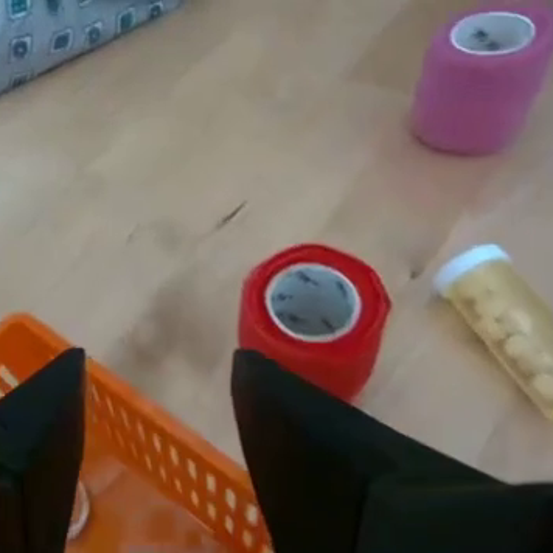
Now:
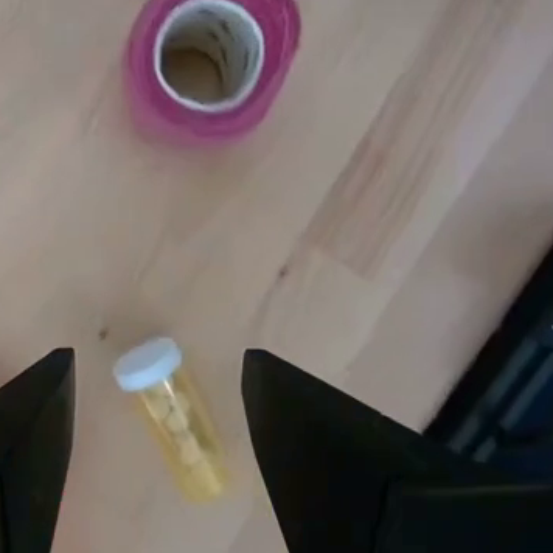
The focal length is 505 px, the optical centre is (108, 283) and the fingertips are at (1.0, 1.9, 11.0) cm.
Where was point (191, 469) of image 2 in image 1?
[536, 374]
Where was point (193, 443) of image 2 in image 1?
[534, 345]
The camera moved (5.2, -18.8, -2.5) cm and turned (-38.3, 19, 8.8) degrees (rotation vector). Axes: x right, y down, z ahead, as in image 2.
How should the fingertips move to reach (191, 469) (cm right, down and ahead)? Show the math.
Match in image 1: (536, 374)
Lens distortion: small
Corrected for the turn = (536, 374) rotated by (38.3, -19, -8.8) degrees = (322, -26)
Shift in y = -26 - 469 = -495 px
Pixels from centre = -26 - 283 = -309 px
Depth = (focal length · move down - pixels from centre · move ahead) / shift = (505 · (-18.8) - (-309) · (-2.5)) / (-495) = (-9494 - 772.5) / (-495) = -10266.5 / (-495) = 20.7 cm
Right of the camera = (x - centre x) · depth / focal length = (191 - 108) · 20.7 / 505 = 3.4 cm
Down from the camera = (y - centre y) · depth / focal length = (469 - 283) · 20.7 / 505 = 7.6 cm
From the fingertips = (right, down, depth) - fingertips = (3.4, 7.6, 20.7) - (1.0, 1.9, 11.0) = (2.4, 5.7, 9.7) cm
Would closing now pinch that exact spot? no
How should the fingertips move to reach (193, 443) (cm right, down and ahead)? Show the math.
Match in image 1: (534, 345)
Lens distortion: small
Corrected for the turn = (534, 345) rotated by (38.3, -19, -8.8) degrees = (327, -58)
Shift in y = -58 - 443 = -501 px
Pixels from centre = -58 - 283 = -341 px
Depth = (focal length · move down - pixels from centre · move ahead) / shift = (505 · (-18.8) - (-341) · (-2.5)) / (-501) = (-9494 - 852.5) / (-501) = -10346.5 / (-501) = 20.7 cm
Right of the camera = (x - centre x) · depth / focal length = (193 - 108) · 20.7 / 505 = 3.5 cm
Down from the camera = (y - centre y) · depth / focal length = (443 - 283) · 20.7 / 505 = 6.6 cm
From the fingertips = (right, down, depth) - fingertips = (3.5, 6.6, 20.7) - (1.0, 1.9, 11.0) = (2.5, 4.7, 9.7) cm
Would closing now pinch that exact spot? no
